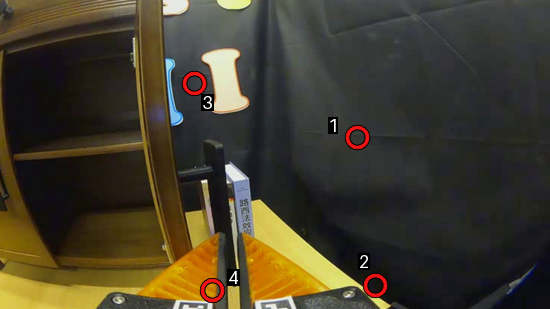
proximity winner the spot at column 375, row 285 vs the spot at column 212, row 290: the spot at column 212, row 290
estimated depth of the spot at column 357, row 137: 723 millimeters
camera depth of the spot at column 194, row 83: 1037 millimeters
